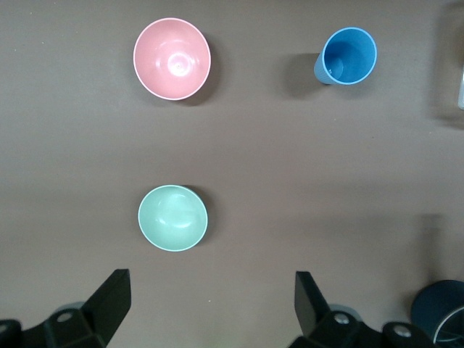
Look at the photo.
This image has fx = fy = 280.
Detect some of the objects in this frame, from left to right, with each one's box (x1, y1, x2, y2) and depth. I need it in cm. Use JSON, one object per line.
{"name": "pink bowl", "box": [133, 18, 211, 100], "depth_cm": 52.4}
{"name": "mint green bowl", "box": [138, 185, 208, 252], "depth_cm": 59.0}
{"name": "blue cup", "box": [314, 27, 377, 85], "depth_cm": 49.4}
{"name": "blue cup", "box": [410, 280, 464, 348], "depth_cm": 54.5}

